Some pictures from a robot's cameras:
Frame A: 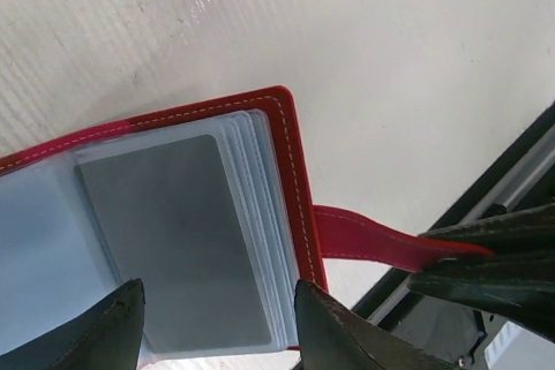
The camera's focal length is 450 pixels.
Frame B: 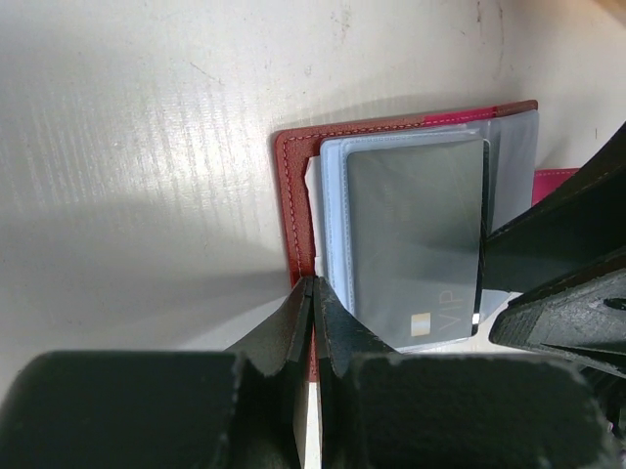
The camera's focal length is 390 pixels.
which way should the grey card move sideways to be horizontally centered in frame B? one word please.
left
